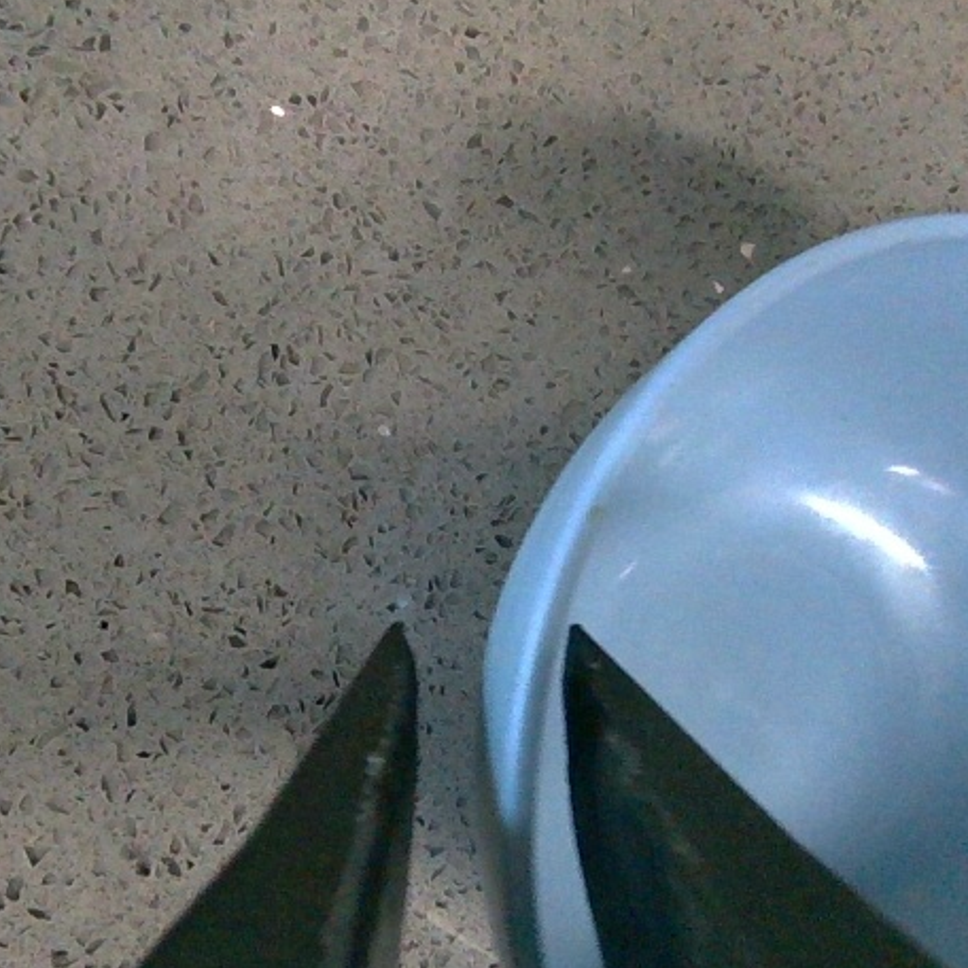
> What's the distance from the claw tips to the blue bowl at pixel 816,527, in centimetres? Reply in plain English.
Roughly 7.9 cm.
